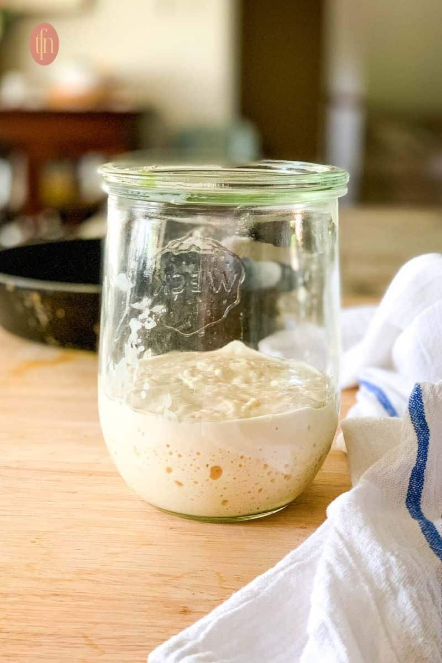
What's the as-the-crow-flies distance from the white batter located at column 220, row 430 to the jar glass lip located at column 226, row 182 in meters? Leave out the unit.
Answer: 0.102
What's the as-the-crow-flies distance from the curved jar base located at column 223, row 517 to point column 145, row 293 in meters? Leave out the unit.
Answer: 0.103
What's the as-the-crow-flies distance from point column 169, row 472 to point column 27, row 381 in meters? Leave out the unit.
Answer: 0.217
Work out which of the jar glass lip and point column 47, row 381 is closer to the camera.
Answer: jar glass lip
